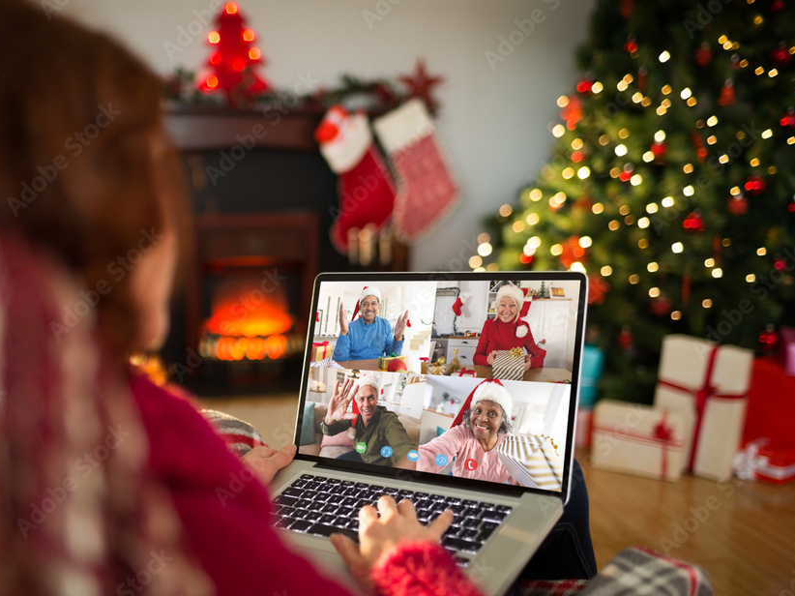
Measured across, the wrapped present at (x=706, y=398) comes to 0.23 meters.
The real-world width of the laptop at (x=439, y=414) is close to 0.36 meters.
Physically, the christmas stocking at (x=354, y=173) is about 0.51 meters in length.
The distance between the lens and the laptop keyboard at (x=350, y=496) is 0.76 meters.
